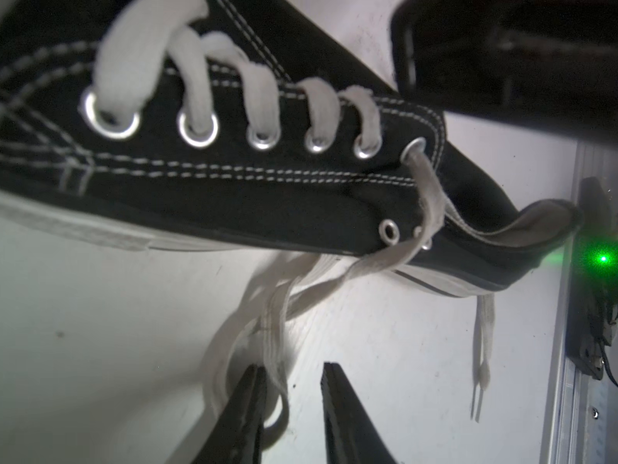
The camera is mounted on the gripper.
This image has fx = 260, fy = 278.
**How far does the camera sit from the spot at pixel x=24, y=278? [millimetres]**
~65mm

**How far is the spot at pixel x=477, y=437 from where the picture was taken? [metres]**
~0.175m

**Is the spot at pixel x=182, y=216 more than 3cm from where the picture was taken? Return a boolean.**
true

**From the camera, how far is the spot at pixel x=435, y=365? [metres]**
~0.156m

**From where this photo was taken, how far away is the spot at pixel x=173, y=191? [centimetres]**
~6.0cm

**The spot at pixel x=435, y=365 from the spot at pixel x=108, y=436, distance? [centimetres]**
~15.6cm

